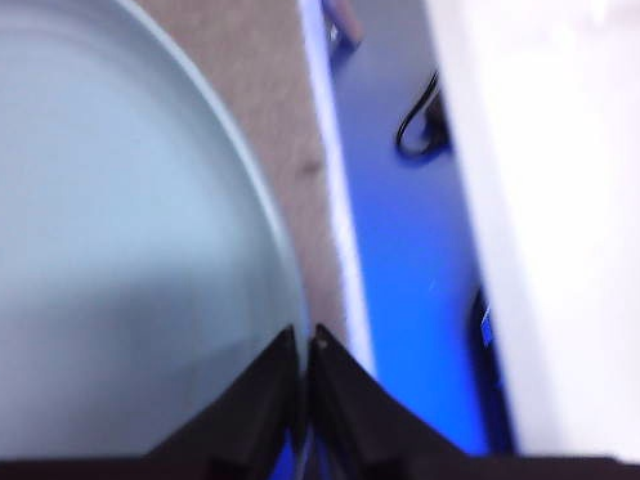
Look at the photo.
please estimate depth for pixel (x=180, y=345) Approximately 16.2 centimeters
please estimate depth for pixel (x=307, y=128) Approximately 26.1 centimeters
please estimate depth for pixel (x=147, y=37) Approximately 15.0 centimeters
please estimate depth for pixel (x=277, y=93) Approximately 27.0 centimeters
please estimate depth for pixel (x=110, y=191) Approximately 16.3 centimeters
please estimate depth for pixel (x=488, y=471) Approximately 5.7 centimeters
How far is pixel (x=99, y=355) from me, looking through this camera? Approximately 17.0 centimeters
